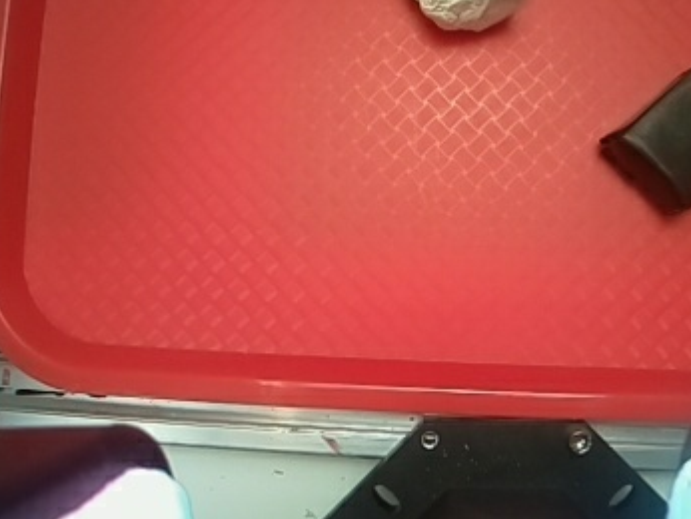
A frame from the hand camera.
Operator: Camera distance of the surface at x=490, y=332?
Robot: About 11.2 inches.
Operator: So how far away from us is the surface at x=18, y=170 in this picture?
Robot: About 12.0 inches.
Operator: Could you estimate how far the surface at x=688, y=60 is from the camera?
Robot: About 10.8 inches.
